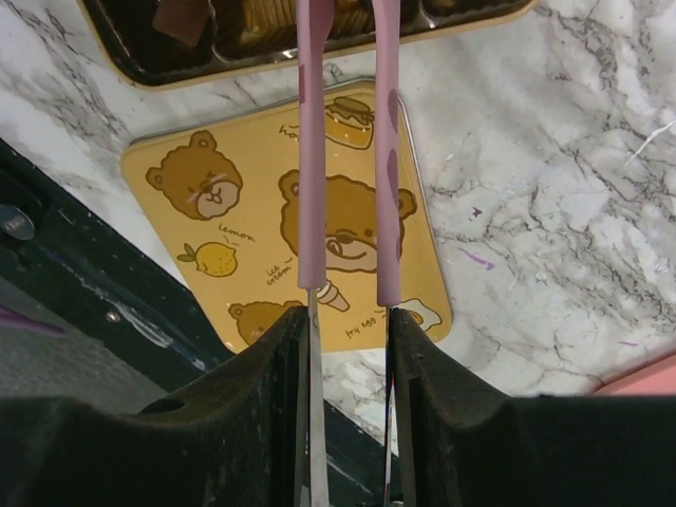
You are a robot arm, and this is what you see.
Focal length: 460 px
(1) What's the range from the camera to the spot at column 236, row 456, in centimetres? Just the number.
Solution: 6.3
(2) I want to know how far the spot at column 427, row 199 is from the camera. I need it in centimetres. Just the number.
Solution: 27.0
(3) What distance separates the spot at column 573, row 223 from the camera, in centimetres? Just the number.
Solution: 25.7
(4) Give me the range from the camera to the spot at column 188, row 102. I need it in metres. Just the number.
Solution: 0.271
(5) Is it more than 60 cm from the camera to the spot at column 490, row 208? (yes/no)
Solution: No
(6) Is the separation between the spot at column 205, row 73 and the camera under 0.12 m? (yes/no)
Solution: No
